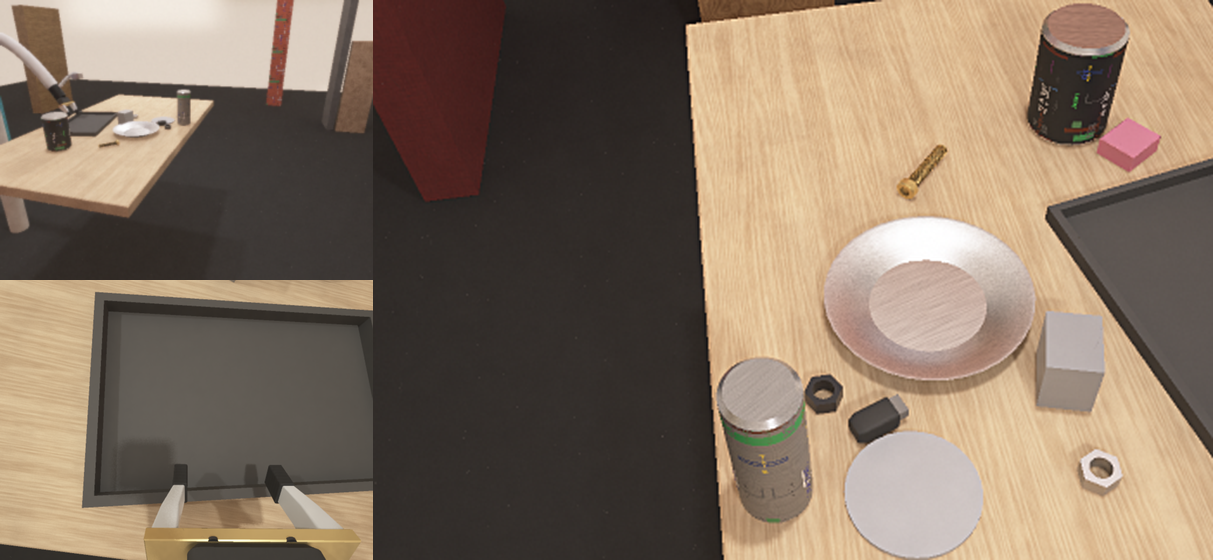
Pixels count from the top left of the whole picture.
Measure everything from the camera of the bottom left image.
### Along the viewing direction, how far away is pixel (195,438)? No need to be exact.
16 cm

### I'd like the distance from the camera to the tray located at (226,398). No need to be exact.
17 cm

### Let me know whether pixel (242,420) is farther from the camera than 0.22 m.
nope

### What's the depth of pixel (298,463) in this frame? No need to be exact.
17 cm

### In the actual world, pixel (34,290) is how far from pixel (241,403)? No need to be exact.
22 cm

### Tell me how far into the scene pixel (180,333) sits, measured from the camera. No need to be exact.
18 cm

